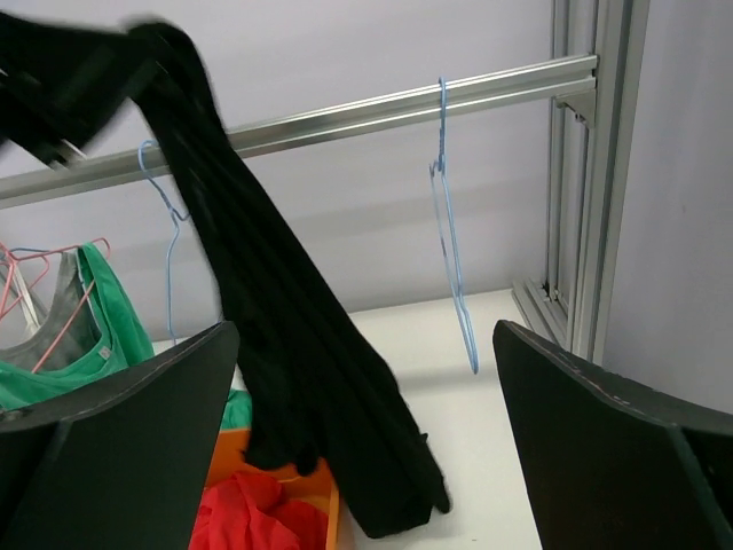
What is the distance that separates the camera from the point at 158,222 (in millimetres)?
934

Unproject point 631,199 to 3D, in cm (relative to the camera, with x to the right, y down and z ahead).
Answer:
(36.4, -11.1, 61.1)

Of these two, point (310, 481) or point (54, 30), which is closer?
point (54, 30)

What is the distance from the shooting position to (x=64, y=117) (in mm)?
238

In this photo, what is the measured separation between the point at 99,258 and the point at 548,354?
0.790 meters

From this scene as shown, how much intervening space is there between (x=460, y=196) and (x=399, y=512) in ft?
1.962

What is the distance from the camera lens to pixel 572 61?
0.435m

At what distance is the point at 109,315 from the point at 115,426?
29.67 inches

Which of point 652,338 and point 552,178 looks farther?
point 552,178

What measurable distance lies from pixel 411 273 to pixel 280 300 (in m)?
0.650

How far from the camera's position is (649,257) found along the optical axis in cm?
58.7

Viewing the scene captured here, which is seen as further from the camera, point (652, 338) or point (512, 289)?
point (512, 289)

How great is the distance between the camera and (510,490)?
0.611 metres

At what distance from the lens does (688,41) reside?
0.444 m

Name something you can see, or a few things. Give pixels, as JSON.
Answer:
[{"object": "blue hanger", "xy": [452, 229]}]

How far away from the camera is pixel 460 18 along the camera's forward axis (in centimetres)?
73.6

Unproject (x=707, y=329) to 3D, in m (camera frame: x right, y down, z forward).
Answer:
(0.372, 0.053, 0.485)

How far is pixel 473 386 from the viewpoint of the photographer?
779 mm
